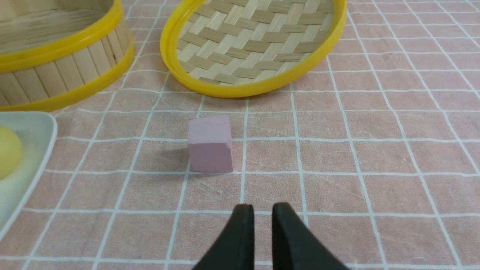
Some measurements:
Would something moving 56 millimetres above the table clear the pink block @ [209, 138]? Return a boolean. True
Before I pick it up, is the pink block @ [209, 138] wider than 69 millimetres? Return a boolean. False
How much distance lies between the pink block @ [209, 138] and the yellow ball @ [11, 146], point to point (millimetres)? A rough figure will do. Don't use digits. One hundred sixty-four millimetres
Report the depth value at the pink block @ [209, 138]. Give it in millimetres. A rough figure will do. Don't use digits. Two hundred seventy-one millimetres
